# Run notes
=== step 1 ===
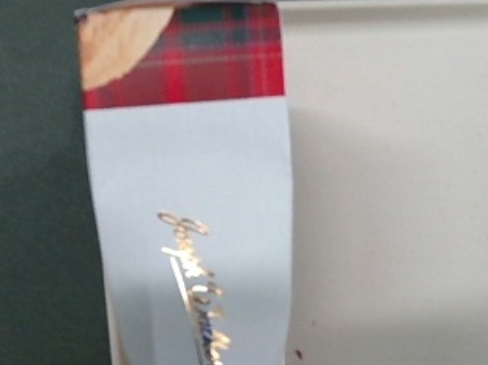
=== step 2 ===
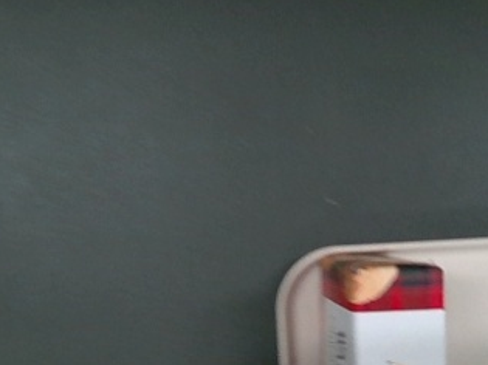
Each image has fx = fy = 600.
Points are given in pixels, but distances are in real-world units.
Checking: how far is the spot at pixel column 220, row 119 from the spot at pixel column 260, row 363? 132mm
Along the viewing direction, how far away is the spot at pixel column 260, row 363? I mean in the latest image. 311mm
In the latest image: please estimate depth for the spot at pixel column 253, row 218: 320mm
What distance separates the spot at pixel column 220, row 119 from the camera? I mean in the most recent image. 325mm
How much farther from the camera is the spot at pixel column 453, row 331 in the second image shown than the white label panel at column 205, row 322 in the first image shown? 198mm
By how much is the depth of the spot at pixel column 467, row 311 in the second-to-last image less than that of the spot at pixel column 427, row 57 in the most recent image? 100mm
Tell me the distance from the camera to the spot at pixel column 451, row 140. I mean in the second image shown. 325mm
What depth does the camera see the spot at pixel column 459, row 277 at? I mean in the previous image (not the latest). 231mm
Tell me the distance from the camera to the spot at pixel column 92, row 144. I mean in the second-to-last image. 118mm
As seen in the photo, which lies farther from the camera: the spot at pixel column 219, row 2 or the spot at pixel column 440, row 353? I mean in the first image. The spot at pixel column 440, row 353
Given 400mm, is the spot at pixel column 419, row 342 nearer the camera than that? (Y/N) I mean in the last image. Y
